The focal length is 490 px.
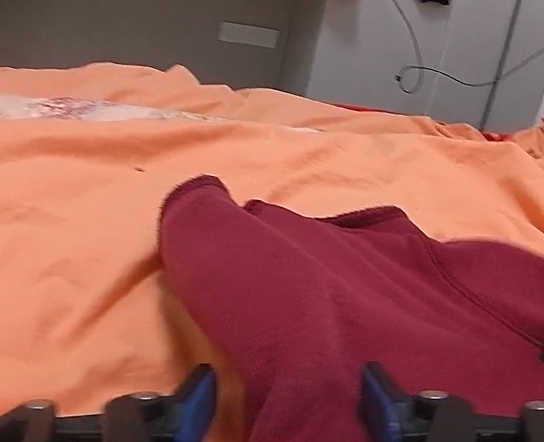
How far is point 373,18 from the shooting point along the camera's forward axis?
1629mm

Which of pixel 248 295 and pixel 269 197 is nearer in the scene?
pixel 248 295

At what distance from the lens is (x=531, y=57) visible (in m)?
1.771

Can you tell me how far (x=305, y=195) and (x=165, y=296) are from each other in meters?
0.185

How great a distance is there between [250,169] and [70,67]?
6.482 ft

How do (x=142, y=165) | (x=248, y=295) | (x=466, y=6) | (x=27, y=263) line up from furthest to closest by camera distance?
(x=466, y=6)
(x=142, y=165)
(x=27, y=263)
(x=248, y=295)

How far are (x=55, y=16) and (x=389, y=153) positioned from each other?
1.998 meters

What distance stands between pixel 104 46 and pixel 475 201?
2.006m

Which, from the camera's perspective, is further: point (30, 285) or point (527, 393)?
point (30, 285)

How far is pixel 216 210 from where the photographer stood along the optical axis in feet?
0.800

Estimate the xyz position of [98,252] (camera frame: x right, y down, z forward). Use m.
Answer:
(-0.107, 0.018, 0.289)

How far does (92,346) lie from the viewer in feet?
0.751

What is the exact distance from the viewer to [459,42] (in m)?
1.708

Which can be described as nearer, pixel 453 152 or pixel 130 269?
pixel 130 269

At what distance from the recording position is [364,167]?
1.623 feet

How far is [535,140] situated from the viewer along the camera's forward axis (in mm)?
1212

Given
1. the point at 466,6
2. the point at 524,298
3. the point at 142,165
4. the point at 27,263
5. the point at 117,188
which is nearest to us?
the point at 524,298

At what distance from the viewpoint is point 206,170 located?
1.447 feet

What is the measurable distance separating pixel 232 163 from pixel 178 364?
0.260 m

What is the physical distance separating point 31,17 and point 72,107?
1.684 metres

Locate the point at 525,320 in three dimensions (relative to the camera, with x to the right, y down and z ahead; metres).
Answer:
(0.124, 0.047, 0.214)

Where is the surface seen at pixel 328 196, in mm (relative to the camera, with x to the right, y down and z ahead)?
(49, -21, 424)

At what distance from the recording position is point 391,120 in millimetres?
1176
